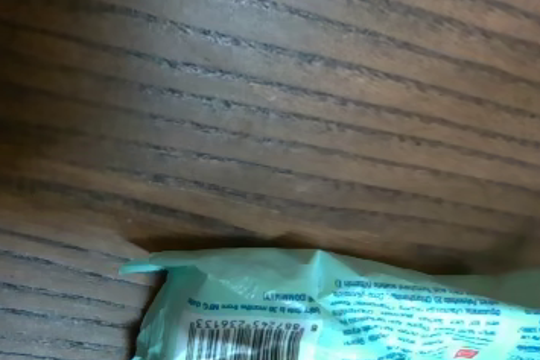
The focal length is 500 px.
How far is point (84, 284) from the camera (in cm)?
10.8
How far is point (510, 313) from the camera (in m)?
0.124
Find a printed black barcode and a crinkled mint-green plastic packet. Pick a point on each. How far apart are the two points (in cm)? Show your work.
Printed black barcode: at (242, 347), depth ≈ 10.5 cm
Crinkled mint-green plastic packet: at (447, 359), depth ≈ 12.5 cm
Offset across the image ≈ 5.0 cm
Depth offset = 12.5 − 10.5 = 2.0 cm
Distance = √(offset across the image² + depth offset²) = √(5.0² + 2.0²) = 5.4 cm
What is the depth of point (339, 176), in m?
0.120
